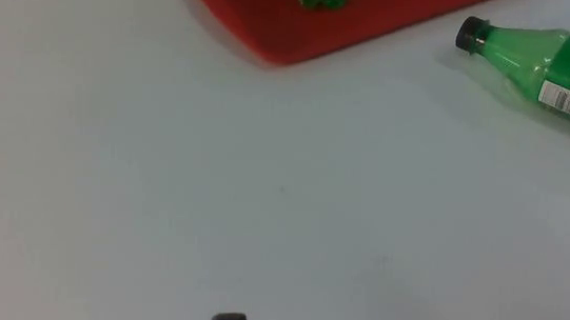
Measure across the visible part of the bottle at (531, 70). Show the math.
Actual size ≈ 5.4 cm
Opposite edges: (522, 93), (548, 30)
Apparent size = sqrt((548 - 522)^2 + (93 - 30)^2) = 68 px
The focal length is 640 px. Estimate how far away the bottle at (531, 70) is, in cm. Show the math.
Depth = focal length * actual size / apparent size = 640 * 5.4 / 68 = 50.8 cm
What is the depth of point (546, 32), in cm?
53.4
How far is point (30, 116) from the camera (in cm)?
57.8
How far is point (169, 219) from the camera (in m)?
0.497
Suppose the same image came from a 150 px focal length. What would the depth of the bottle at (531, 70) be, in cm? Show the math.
Depth = focal length * actual size / apparent size = 150 * 5.4 / 68 = 11.9 cm
